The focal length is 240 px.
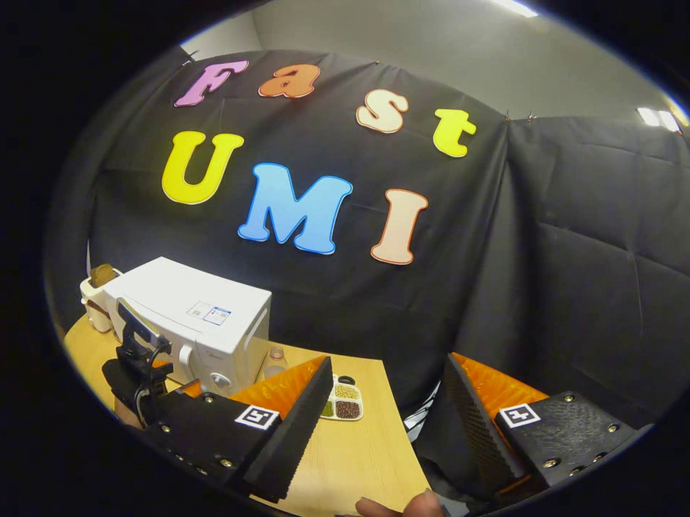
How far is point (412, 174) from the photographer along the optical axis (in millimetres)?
761

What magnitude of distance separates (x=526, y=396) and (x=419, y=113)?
101.6cm

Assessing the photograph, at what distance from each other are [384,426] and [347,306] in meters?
0.483

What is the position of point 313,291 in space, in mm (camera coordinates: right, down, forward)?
(-114, 131, 795)

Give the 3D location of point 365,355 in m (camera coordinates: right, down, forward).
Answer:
(0.068, 0.438, 0.847)

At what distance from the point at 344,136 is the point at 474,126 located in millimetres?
594

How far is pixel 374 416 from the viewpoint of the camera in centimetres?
47.7

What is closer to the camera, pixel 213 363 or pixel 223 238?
pixel 213 363

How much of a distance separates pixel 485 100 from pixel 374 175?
0.824 meters

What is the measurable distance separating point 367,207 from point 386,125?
381mm

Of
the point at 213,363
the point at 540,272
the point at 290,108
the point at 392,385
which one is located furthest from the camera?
the point at 392,385

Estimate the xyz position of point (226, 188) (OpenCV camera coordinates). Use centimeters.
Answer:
(-43.4, -27.8, 71.3)

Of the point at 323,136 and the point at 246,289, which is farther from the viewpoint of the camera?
the point at 323,136

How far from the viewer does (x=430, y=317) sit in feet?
2.756

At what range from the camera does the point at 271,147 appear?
27.75 inches

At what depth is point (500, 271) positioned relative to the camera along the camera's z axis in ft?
2.134

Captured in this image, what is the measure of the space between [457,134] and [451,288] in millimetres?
735

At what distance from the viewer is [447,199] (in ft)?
2.566

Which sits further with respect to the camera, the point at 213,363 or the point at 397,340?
the point at 397,340

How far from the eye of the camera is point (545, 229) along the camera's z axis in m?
0.516

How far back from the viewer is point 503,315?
603 millimetres

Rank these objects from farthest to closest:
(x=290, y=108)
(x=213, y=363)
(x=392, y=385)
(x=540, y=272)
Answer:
(x=392, y=385) → (x=290, y=108) → (x=540, y=272) → (x=213, y=363)

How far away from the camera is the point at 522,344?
1.663 ft
